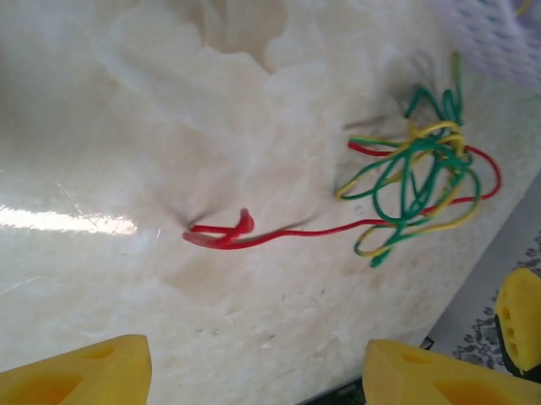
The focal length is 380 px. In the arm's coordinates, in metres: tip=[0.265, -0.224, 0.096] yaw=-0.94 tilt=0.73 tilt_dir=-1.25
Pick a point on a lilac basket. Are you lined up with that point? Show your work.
Lilac basket: pixel (525, 48)
Spot straight below the gripper: (117, 207)
Offset right in the picture ≈ 0.180 m
Offset up in the picture ≈ 0.039 m
Picture right, in the arm's axes = (cos(yaw), sin(yaw)) = (cos(-0.94), sin(-0.94)) = (0.590, -0.808)
Picture up, in the arm's axes = (-sin(yaw), cos(yaw)) = (0.808, 0.590)
Move = offset right * picture right + offset up * picture up = 0.180 * (0.590, -0.808) + 0.039 * (0.808, 0.590) = (0.138, -0.122) m
New position = tip + move = (0.265, -0.224) + (0.138, -0.122) = (0.403, -0.346) m
Length of the move = sqrt(0.138^2 + (-0.122)^2) = 0.184 m
Lined up (within 0.02 m)? 0.184 >= 0.02, so no
